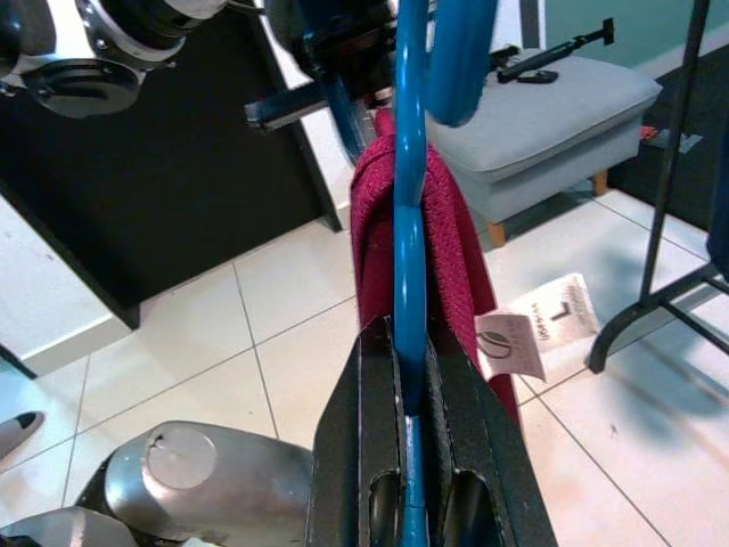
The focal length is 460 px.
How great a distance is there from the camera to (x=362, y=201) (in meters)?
0.105

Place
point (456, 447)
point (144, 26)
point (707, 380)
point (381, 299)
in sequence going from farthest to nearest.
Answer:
point (707, 380)
point (144, 26)
point (381, 299)
point (456, 447)

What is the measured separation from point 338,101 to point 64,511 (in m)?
0.284

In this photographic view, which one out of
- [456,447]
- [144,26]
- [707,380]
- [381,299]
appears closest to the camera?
[456,447]

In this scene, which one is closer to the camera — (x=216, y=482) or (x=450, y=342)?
(x=450, y=342)

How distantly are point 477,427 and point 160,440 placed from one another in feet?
1.077

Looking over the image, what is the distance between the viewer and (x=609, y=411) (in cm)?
90.4

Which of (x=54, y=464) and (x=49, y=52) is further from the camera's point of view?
(x=54, y=464)

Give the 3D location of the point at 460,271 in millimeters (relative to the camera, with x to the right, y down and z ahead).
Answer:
(23, 2, 105)

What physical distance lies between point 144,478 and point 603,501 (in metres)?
0.809

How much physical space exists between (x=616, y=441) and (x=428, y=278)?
0.954 metres

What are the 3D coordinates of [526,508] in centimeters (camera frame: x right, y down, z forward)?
(2.3, 3.3, 6.2)

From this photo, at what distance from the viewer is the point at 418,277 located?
90 mm

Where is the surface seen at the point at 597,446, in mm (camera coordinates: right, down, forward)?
(454, 349, 866)

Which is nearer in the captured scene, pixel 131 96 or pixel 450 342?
pixel 450 342

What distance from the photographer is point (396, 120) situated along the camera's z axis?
8.5 cm

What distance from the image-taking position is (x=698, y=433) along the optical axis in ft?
2.755

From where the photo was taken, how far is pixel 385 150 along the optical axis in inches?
4.11

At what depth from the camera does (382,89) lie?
0.702ft

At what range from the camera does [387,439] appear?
0.223ft

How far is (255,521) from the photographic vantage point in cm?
34.6

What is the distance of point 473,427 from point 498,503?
0.038 ft
